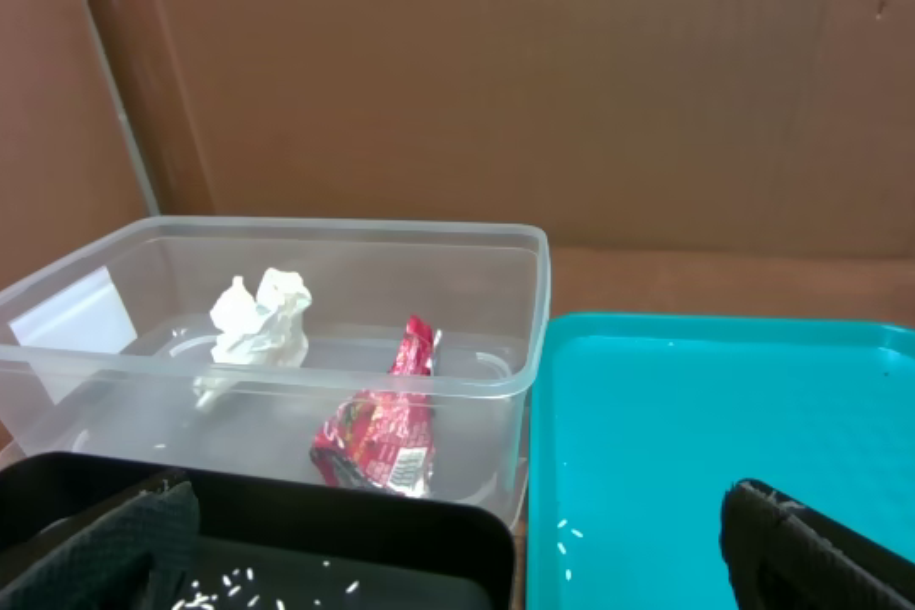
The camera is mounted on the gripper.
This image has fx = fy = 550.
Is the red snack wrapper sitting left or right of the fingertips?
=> left
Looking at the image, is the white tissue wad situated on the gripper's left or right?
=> left
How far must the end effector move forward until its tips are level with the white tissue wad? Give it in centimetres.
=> 24.1
